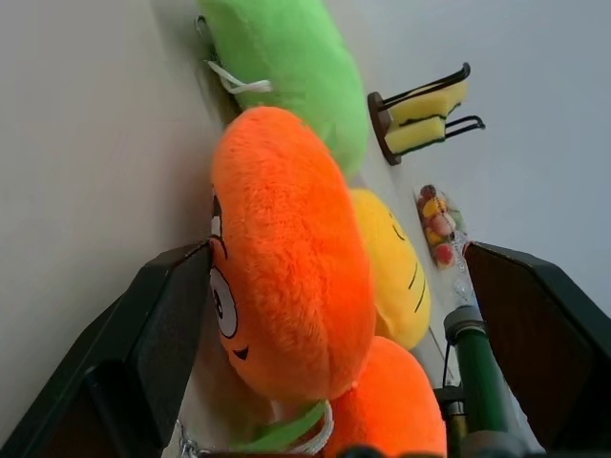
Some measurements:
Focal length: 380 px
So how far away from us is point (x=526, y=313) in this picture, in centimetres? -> 7.5 cm.
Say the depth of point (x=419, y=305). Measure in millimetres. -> 224 mm.
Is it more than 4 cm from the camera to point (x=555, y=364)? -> Yes.
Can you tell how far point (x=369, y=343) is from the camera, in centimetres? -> 10.3 cm.
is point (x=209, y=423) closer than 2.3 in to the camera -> No.
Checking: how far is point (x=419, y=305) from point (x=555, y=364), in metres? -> 0.160 m.
